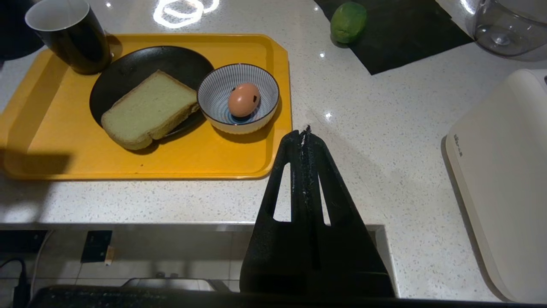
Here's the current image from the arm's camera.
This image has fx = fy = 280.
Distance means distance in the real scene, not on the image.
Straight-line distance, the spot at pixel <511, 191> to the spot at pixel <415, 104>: 21.8 cm.
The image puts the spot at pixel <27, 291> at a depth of 103.2 cm.
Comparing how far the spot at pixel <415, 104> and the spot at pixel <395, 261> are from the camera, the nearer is the spot at pixel <395, 261>.
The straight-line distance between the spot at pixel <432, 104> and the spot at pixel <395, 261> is 28.6 cm.
